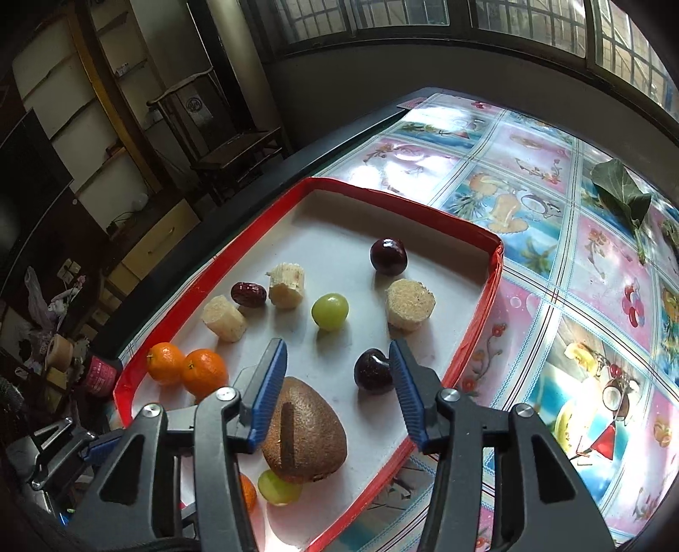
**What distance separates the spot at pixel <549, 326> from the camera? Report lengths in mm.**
144 mm.

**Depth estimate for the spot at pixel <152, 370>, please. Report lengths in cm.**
15.9 cm.

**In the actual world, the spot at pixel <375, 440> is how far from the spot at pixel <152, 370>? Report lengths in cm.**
17.3 cm.

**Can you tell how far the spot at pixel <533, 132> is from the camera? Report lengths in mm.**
281 mm.

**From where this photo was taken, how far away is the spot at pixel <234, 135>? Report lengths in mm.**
1391 mm.

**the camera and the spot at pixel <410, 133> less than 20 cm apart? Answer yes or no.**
No.

